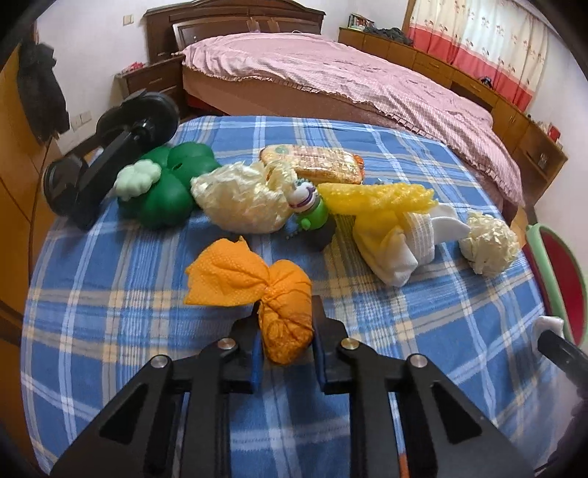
I'm wondering how far the larger cream bag seen at x=239, y=202 is from the knotted orange bag seen at x=283, y=316. (in centimeters) Reply in plain English. ~6.8 cm
Taking 11 cm as the threshold, is pixel x=370, y=265 beyond it from the camera? Write 1 for yes and 0 for no. 1
Find the distance between the blue plaid table seen at x=110, y=287 and the camera. (in centimeters) Reply in plain English. Its depth is about 12.1 cm.
